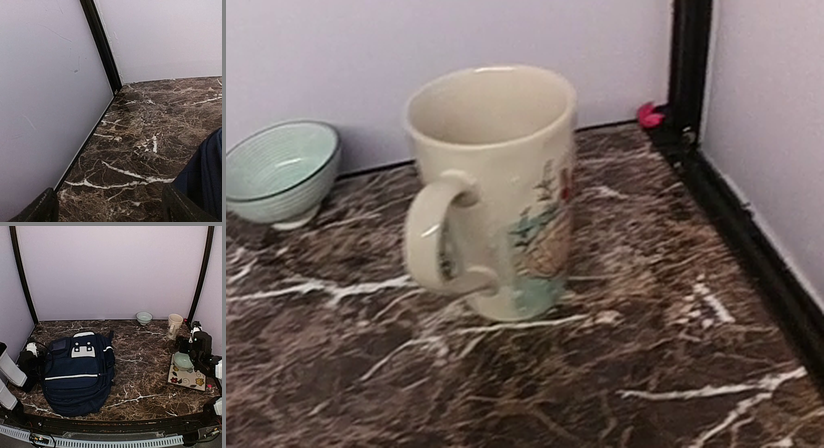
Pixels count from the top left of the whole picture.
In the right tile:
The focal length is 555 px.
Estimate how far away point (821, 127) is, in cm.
34.3
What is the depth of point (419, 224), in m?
0.249
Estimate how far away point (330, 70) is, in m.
0.459
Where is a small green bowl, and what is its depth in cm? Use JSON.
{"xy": [276, 169], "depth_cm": 45.5}
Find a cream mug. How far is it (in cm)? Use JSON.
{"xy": [491, 194], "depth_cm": 27.3}
